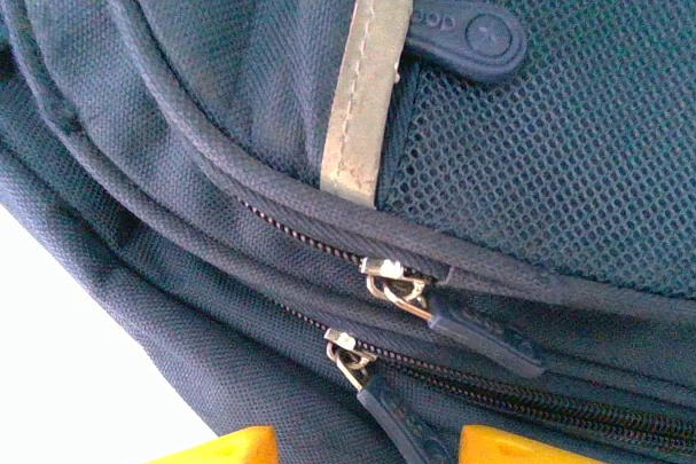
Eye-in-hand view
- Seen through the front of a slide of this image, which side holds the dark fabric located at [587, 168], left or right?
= right
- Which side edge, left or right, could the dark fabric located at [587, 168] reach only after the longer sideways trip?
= left
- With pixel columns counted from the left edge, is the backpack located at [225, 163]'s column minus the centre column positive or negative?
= negative
